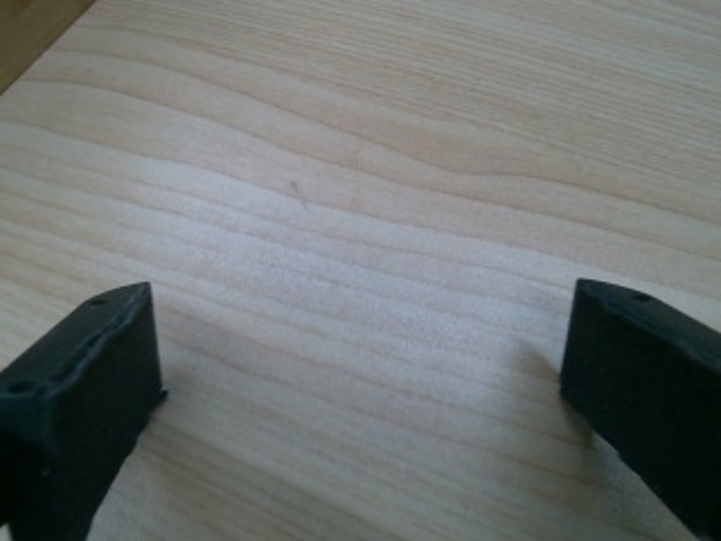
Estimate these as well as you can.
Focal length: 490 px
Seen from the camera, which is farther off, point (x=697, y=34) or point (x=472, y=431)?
I think point (x=697, y=34).
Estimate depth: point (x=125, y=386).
Point (x=125, y=386) sits about 7.1cm away.
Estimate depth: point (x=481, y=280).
Depth: 11.4cm.
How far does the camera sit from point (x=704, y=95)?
Its depth is about 14.9cm.
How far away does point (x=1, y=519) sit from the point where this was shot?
I'd estimate 5.4cm.
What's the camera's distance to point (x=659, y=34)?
It's about 16.2cm away.
